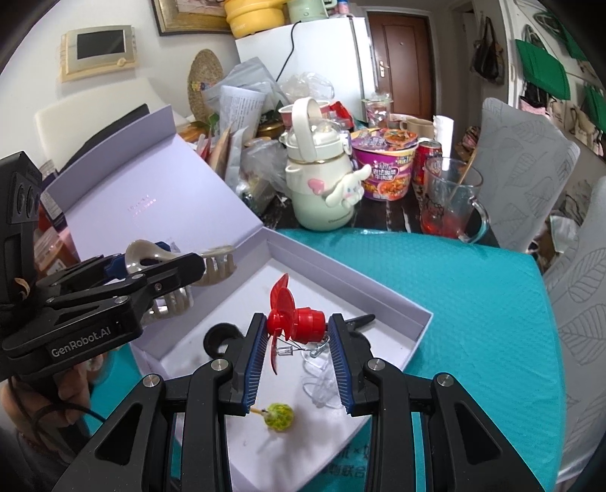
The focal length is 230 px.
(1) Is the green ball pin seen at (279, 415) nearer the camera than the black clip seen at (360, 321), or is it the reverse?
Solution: The green ball pin.
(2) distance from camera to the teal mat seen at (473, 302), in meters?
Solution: Around 0.210 m.
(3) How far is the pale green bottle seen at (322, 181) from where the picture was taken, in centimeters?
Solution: Around 28.6 cm.
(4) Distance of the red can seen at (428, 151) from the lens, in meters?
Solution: Around 0.355 m.
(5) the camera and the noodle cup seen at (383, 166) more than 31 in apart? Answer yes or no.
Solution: No.
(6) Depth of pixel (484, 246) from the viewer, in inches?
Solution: Around 9.7 in.
